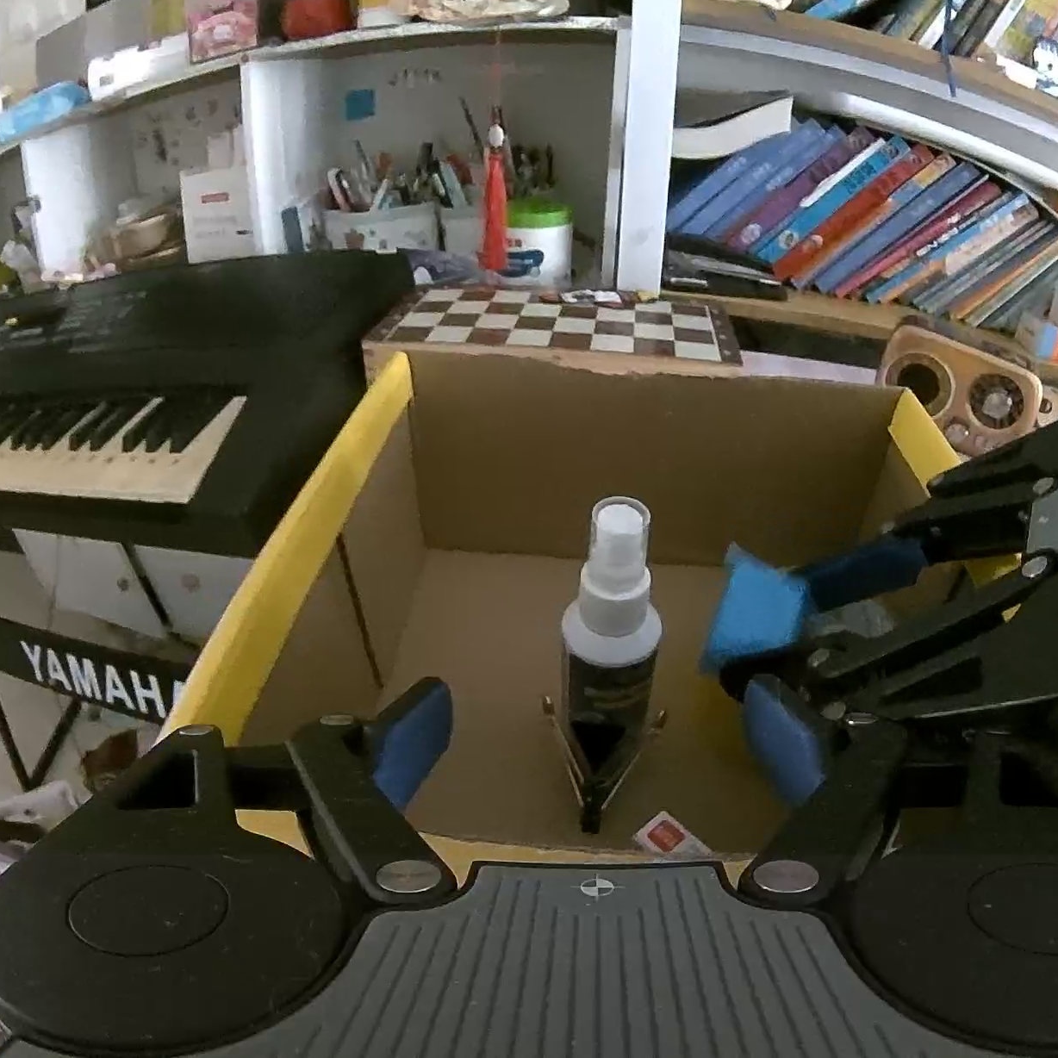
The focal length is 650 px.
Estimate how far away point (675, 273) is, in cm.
58.7
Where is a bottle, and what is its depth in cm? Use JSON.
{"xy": [609, 628], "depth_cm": 19.8}
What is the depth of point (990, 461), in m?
0.182
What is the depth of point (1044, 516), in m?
0.139
